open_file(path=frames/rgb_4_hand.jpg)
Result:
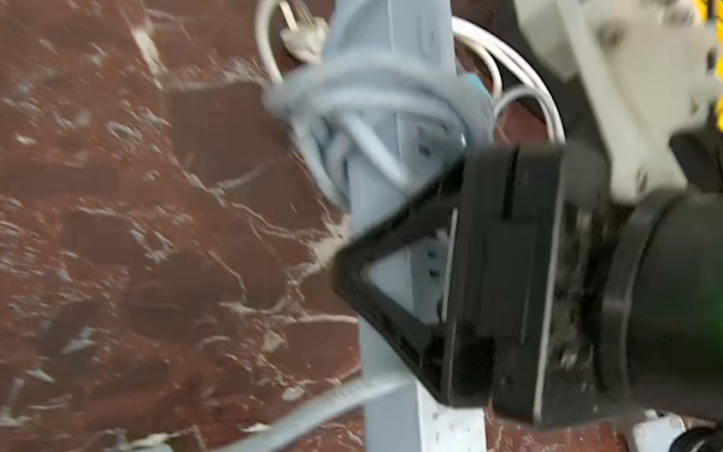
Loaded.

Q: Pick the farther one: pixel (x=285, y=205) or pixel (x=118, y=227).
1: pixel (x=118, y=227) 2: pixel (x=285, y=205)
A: 2: pixel (x=285, y=205)
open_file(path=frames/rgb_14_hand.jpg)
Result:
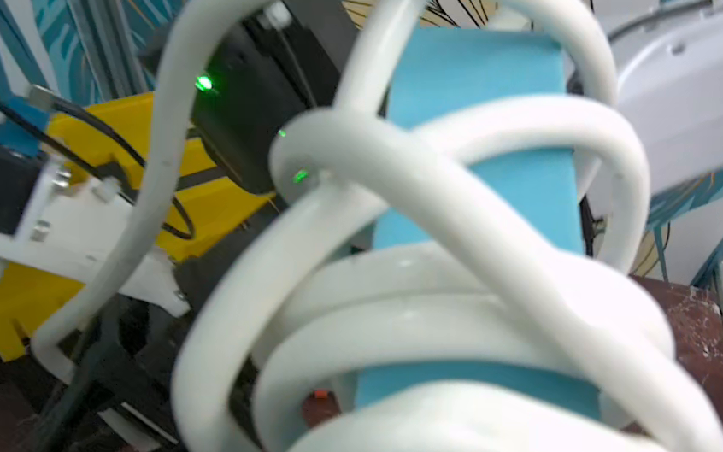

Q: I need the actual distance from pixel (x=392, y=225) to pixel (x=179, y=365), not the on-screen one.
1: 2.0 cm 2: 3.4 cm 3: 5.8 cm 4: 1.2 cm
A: 2: 3.4 cm
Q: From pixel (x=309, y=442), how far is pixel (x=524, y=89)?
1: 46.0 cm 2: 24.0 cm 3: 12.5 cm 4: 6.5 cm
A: 4: 6.5 cm
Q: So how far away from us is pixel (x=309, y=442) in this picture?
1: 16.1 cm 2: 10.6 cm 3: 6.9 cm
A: 3: 6.9 cm
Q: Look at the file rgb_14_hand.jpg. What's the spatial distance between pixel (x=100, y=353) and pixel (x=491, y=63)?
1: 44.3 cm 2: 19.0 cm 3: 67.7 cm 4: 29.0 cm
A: 2: 19.0 cm
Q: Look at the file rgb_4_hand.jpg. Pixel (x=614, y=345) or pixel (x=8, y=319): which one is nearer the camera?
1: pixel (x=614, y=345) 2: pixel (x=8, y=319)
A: 1: pixel (x=614, y=345)
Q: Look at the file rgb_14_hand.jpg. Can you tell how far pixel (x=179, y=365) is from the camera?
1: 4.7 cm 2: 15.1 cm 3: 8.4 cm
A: 3: 8.4 cm
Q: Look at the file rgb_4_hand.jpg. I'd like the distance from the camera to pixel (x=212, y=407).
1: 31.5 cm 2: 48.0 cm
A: 1: 31.5 cm
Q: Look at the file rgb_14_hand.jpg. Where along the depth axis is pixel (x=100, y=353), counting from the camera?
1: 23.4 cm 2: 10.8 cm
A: 1: 23.4 cm
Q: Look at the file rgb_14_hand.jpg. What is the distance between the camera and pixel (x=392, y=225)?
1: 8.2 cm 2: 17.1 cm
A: 1: 8.2 cm
